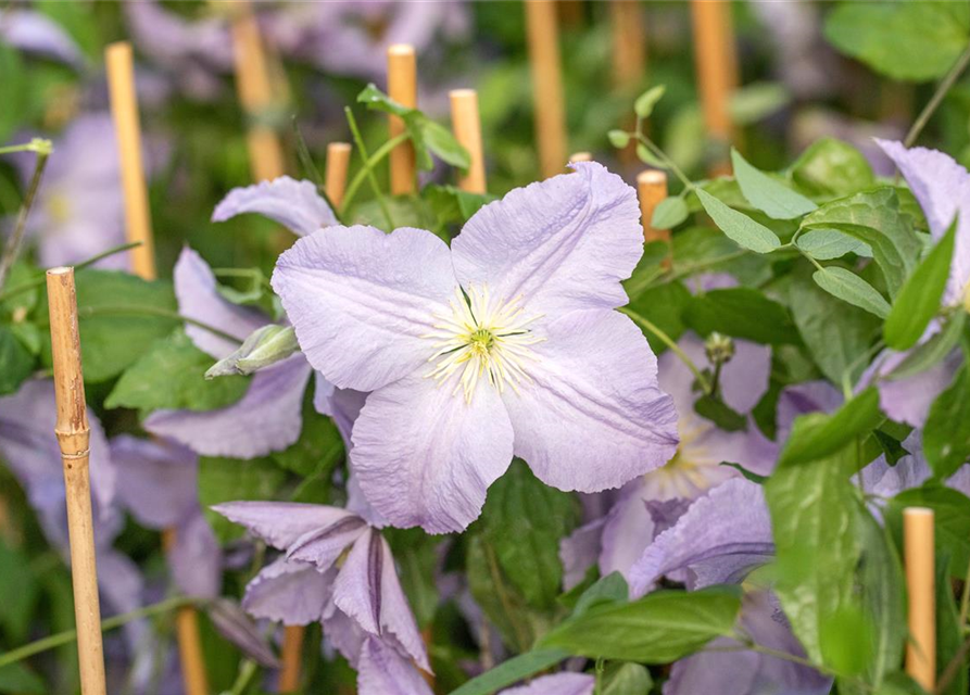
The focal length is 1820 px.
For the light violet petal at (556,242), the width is 0.04 meters.
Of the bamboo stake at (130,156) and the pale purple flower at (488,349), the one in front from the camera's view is the pale purple flower.
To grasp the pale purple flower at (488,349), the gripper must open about 0.09 meters.
